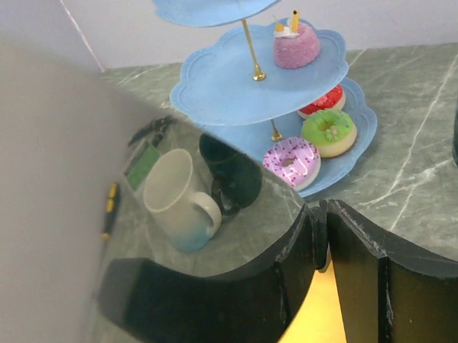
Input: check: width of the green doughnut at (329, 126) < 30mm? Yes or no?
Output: no
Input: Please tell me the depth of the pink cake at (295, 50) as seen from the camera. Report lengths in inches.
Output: approx. 14.6in
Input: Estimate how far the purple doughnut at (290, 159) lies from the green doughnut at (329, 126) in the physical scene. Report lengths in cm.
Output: approx. 6.7cm
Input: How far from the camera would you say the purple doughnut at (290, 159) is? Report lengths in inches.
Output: approx. 14.7in
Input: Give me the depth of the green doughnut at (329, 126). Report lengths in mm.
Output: approx. 399mm
